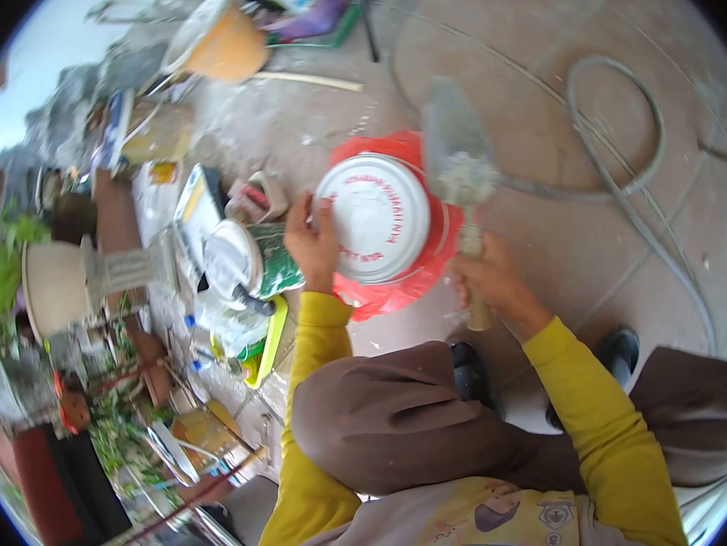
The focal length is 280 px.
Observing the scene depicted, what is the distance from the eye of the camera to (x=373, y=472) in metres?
0.213

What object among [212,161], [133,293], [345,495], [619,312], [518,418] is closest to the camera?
[345,495]

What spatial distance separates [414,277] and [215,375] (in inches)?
42.55

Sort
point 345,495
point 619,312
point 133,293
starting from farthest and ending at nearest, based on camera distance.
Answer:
1. point 133,293
2. point 619,312
3. point 345,495

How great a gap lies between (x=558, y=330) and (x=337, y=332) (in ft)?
0.949

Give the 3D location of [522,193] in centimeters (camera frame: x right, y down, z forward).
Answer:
(28.6, -14.5, 43.0)

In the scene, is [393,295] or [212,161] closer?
[393,295]

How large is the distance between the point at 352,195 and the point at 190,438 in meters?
1.167

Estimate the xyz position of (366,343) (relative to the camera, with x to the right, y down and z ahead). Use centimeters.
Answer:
(0.7, 16.6, 64.2)

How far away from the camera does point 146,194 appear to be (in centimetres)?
113.5

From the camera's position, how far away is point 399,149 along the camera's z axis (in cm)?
42.5

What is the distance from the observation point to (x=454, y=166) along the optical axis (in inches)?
12.38

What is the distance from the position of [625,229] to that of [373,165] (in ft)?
1.577

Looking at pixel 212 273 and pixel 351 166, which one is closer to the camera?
pixel 351 166

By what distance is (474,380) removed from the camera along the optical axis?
1.531 feet

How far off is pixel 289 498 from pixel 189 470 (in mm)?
1014

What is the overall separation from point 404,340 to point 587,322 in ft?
1.365

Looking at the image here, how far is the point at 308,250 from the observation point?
376mm

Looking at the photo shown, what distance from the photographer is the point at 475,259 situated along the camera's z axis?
0.298 m

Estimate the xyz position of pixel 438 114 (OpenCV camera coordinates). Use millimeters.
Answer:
(90, -194, 293)

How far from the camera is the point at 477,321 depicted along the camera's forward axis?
320mm

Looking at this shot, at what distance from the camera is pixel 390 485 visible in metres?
0.224

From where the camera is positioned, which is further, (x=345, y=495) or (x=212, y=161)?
(x=212, y=161)
